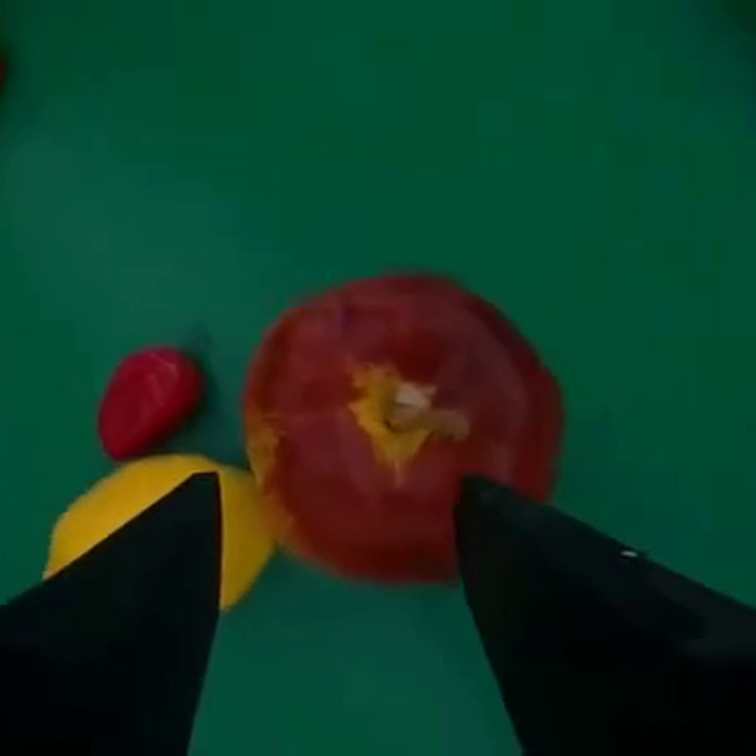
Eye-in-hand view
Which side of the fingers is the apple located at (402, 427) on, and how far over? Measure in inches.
Probably 0.5 inches to the right.
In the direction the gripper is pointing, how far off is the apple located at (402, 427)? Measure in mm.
25 millimeters along the approach axis.
